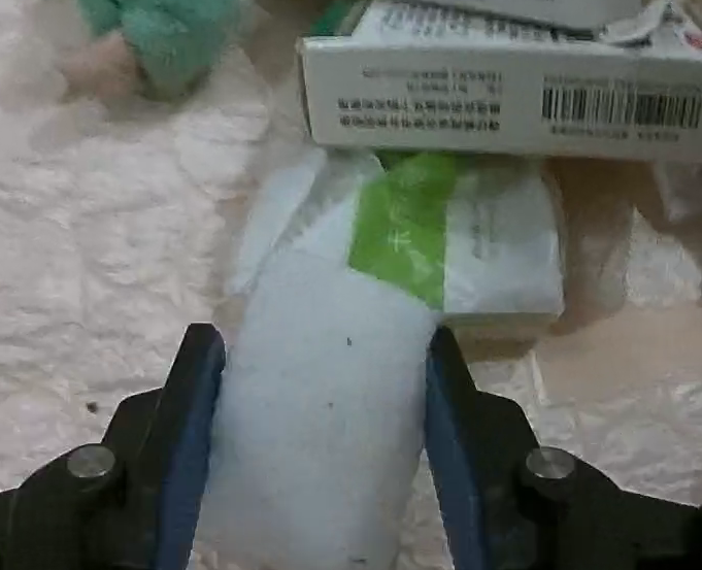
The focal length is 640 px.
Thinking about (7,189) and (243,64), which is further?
(243,64)

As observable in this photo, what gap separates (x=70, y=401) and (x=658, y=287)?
0.153 m

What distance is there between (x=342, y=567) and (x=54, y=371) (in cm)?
8.5

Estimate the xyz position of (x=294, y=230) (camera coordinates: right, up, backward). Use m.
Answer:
(-0.013, 0.012, -0.145)

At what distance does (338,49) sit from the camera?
0.461 ft

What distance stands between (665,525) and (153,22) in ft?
0.541

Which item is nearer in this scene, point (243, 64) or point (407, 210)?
point (407, 210)

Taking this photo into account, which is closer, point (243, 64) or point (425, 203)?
point (425, 203)

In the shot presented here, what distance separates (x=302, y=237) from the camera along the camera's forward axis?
14.3cm

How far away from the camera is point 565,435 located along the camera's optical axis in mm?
142

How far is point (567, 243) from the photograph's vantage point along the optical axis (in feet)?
0.538

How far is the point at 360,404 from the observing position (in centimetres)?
11.2

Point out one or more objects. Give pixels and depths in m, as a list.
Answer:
- soft white tissue pack [329,398]: 0.111 m

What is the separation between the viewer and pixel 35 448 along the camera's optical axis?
134 millimetres

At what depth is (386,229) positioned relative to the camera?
0.146 m

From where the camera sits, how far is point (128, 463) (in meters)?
0.081

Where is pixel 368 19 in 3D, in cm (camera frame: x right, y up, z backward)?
(0.5, 6.5, -14.8)

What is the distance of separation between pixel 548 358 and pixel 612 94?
0.065 meters
